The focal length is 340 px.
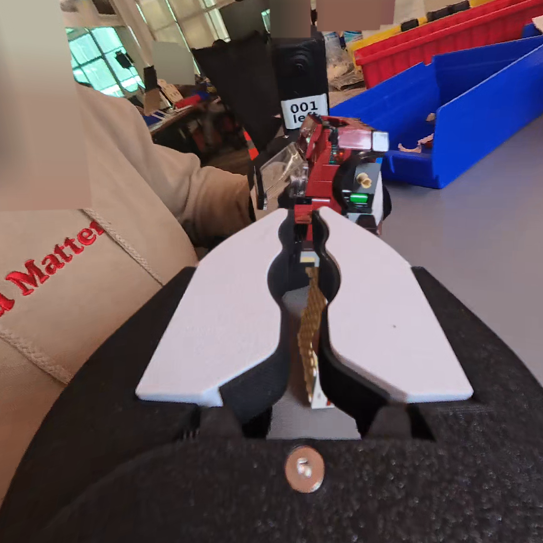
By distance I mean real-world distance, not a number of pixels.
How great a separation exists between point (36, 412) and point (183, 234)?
0.201 metres

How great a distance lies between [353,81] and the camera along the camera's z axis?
3.098 feet

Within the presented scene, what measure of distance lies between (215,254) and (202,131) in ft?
15.353

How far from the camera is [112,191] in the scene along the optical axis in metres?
0.312

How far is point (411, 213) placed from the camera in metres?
0.372

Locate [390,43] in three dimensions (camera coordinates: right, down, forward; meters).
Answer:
(0.327, -0.629, 0.824)

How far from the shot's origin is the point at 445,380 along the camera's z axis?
6.6 centimetres

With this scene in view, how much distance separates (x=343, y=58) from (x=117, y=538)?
1631 mm

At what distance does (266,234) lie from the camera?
4.31 inches

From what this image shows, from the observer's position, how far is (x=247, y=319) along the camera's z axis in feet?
0.269

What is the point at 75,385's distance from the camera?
0.072m

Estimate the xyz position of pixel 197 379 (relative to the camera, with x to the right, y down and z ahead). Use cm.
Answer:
(-1.4, 2.0, 7.1)

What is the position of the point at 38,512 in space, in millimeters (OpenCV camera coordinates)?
(-33, 34, 57)

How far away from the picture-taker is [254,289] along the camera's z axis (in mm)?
89

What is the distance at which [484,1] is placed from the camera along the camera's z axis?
2.865 feet

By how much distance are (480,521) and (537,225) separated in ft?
1.079
